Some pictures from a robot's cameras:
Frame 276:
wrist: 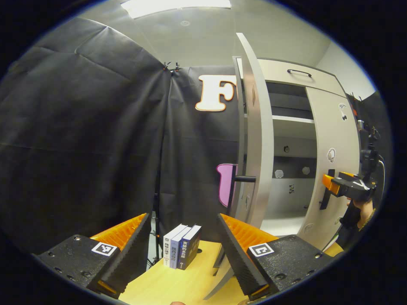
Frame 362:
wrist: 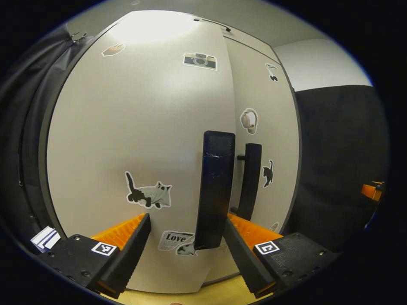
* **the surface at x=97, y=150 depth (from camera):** 11.5 cm.
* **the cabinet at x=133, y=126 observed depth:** 12.8 cm.
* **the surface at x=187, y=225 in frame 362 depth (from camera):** 14.5 cm.
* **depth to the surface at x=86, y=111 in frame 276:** 29.5 cm.
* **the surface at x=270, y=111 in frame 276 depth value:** 14.5 cm.
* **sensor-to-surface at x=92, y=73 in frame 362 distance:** 10.8 cm.
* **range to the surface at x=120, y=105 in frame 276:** 42.9 cm.
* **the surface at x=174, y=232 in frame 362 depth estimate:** 14.1 cm.
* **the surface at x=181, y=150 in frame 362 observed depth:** 14.3 cm.
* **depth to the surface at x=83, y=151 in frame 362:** 10.9 cm.
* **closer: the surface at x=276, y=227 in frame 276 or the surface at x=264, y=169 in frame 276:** The surface at x=264, y=169 in frame 276.
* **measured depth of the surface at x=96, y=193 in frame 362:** 11.4 cm.
